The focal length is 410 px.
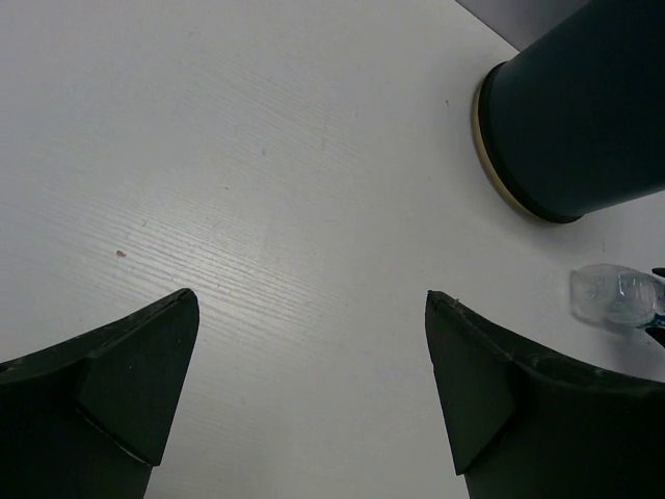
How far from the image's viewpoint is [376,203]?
42.1cm

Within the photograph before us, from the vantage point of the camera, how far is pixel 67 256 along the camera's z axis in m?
0.29

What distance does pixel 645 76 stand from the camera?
1.142 ft

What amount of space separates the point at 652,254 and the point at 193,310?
0.74m

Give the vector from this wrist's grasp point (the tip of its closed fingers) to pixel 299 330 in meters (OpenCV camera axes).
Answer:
(-0.016, 0.050, 0.206)

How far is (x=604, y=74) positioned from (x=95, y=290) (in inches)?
18.70

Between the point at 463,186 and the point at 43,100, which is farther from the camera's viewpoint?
the point at 463,186

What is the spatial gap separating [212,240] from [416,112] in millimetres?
285

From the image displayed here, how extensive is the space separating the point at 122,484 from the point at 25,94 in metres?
0.32

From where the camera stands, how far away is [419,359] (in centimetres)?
40.2

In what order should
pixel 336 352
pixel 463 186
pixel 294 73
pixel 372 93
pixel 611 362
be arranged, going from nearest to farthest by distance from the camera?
pixel 336 352 < pixel 294 73 < pixel 372 93 < pixel 463 186 < pixel 611 362

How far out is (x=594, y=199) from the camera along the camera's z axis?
456mm

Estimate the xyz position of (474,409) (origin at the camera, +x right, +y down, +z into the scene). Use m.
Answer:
(0.037, 0.038, 0.099)

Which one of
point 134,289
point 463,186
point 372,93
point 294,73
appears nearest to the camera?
point 134,289

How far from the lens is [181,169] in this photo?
1.121 ft

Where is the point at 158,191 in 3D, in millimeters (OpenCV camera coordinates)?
(-135, -50, 330)

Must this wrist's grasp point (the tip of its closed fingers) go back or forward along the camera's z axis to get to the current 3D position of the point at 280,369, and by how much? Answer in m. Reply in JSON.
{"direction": "forward", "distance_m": 0.191}

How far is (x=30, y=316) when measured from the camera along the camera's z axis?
27.5cm

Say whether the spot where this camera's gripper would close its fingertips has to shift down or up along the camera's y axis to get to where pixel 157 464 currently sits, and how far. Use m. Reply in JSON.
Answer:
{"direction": "down", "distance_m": 0.043}

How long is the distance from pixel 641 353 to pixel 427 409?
38.2 cm

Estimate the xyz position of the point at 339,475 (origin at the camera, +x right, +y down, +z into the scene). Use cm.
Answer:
(1.2, 18.7, 34.2)

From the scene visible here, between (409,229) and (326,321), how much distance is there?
140mm

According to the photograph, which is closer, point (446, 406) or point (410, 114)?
point (446, 406)

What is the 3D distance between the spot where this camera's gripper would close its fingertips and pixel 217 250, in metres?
0.21

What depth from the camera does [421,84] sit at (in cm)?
48.8

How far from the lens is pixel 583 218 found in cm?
57.1
